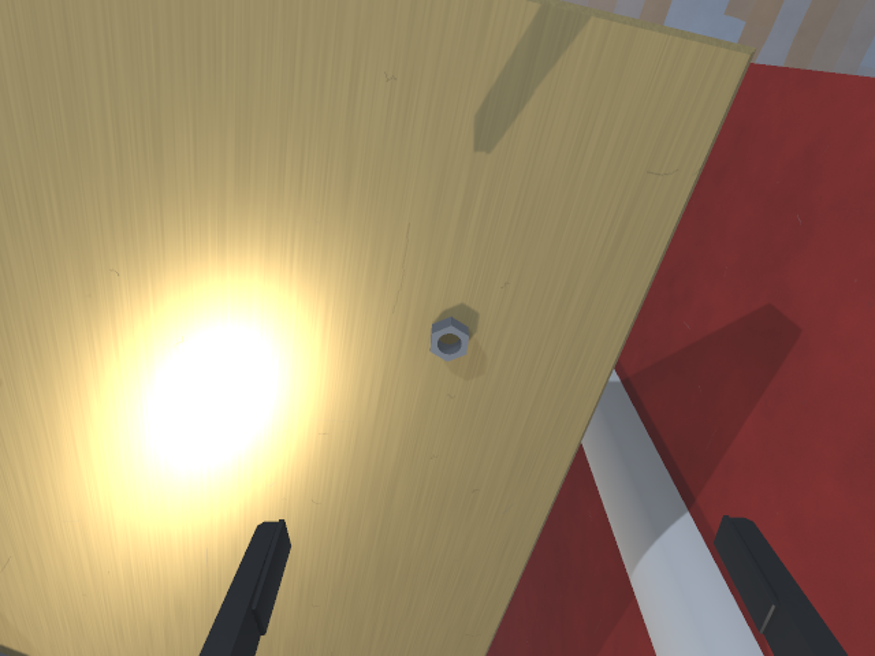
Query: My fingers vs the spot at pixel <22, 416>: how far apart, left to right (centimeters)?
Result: Best guess: 17.8 centimeters left.
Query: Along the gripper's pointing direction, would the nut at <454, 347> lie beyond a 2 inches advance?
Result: Yes
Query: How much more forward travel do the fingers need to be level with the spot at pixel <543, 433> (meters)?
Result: About 0.085 meters, forward only.
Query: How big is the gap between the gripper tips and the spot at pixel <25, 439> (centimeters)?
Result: About 20.5 centimeters straight-line.
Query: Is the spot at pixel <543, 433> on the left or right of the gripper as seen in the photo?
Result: Hmm, right.
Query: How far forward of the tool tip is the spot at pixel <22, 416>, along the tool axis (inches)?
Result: About 3.2 inches along the axis.
